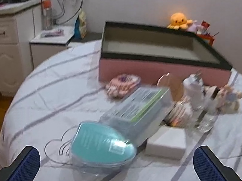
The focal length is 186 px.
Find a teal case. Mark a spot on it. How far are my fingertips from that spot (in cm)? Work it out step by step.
Where the fingertips would meet: at (114, 142), depth ≈ 13.1 cm
Teal case: at (103, 144), depth ≈ 18.9 cm
Ahead = object depth − fingertip depth = 18.9 − 13.1 = 5.8 cm
Right of the fingertips ≈ -1.2 cm
Down from the fingertips ≈ 1.8 cm
Straight-line distance = √(ahead² + right² + down²) = √(5.8² + (-1.2)² + 1.8²) = 6.2 cm
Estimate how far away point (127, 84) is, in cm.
30.0
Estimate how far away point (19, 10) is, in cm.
104.3
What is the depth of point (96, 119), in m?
0.264
